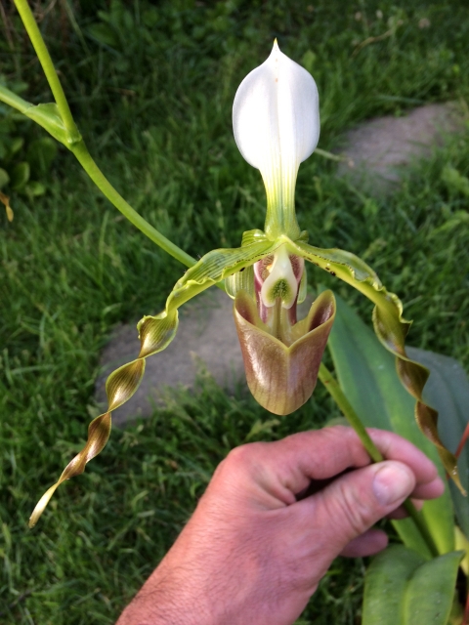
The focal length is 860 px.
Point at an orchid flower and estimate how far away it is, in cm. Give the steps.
Position in the image: (272, 271)
Edge pixels: (252, 393), (311, 76)
Size in the image = √((311 - 252)² + (393 - 76)²) = 322 px
Actual size ≈ 13.6 cm
Distance = focal length × actual size / size in the image = 860 × 13.6 / 322 = 36.3 cm
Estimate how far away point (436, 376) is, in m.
0.492
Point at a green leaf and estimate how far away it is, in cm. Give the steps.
Position in the image: (386, 413)
Edge pixels: (337, 298), (447, 550)
Size in the image = √((447 - 337)² + (550 - 298)²) = 275 px
Actual size ≈ 15.9 cm
Distance = focal length × actual size / size in the image = 860 × 15.9 / 275 = 49.7 cm
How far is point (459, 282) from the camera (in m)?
0.614
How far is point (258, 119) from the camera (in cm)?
35.1
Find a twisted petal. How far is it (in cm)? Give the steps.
Position in the image: (156, 343)
Edge pixels: (29, 524), (254, 235)
Size in the image = √((254 - 29)² + (524 - 235)²) = 366 px
Actual size ≈ 15.4 cm
Distance = focal length × actual size / size in the image = 860 × 15.4 / 366 = 36.2 cm
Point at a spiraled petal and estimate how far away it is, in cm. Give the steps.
Position in the image: (386, 333)
Edge pixels: (335, 249), (464, 493)
Size in the image = √((464 - 335)² + (493 - 249)²) = 276 px
Actual size ≈ 11.7 cm
Distance = focal length × actual size / size in the image = 860 × 11.7 / 276 = 36.5 cm
